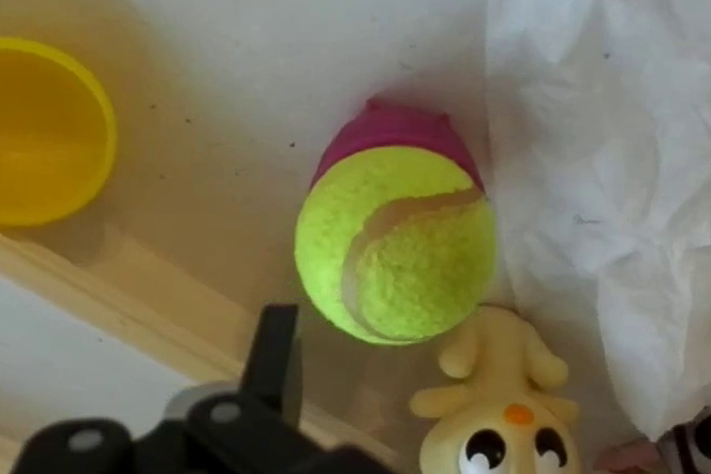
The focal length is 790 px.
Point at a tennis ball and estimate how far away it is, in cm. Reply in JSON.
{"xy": [396, 250], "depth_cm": 22.0}
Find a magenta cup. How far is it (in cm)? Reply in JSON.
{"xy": [394, 127], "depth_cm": 25.3}
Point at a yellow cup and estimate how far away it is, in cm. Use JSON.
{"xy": [11, 132], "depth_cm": 26.6}
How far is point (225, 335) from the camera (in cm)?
34.1
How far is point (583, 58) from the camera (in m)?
0.244
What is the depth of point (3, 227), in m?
0.253
